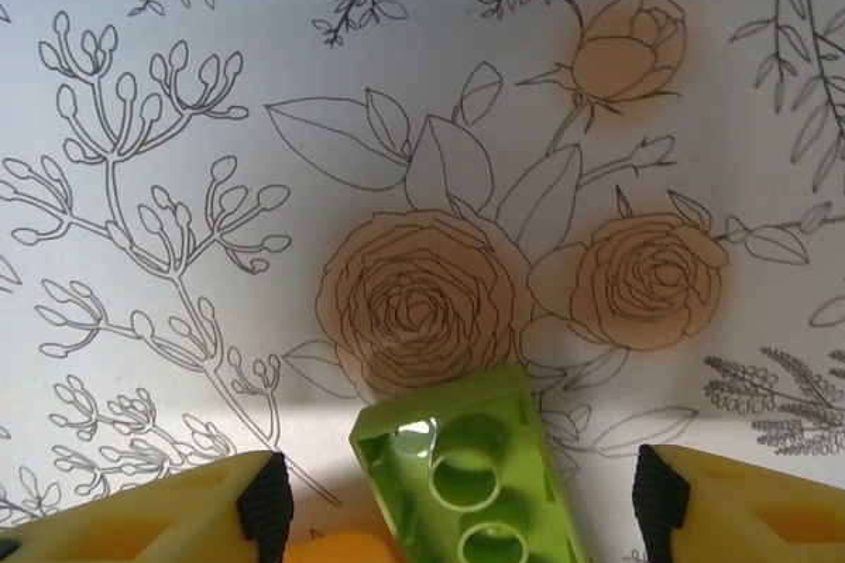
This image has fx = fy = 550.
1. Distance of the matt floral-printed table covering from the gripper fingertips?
5.7 centimetres.
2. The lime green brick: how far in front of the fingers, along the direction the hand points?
0.6 centimetres.
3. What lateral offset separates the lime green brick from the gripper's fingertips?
Just about 0.1 centimetres left.
